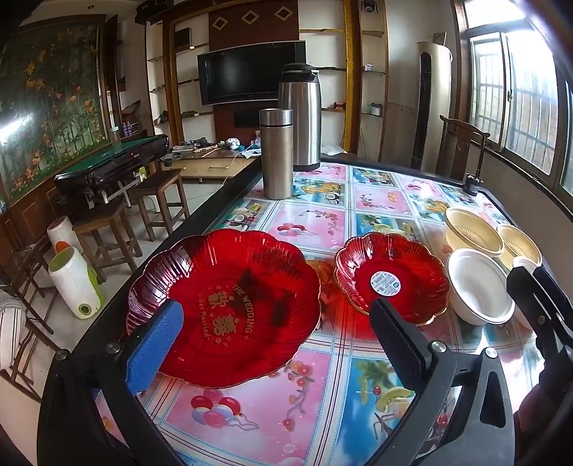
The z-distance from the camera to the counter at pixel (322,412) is 145 mm.
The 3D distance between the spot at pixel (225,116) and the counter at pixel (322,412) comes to 2851 mm.
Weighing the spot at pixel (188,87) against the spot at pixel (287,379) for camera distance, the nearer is the spot at pixel (287,379).
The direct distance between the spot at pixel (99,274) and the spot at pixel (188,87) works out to 2408 mm.
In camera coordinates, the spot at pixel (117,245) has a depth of 1444 mm.
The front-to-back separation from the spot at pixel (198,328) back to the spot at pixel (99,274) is 964 mm.
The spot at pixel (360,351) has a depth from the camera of 194 mm.
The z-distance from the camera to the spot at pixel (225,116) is 2400 mm.
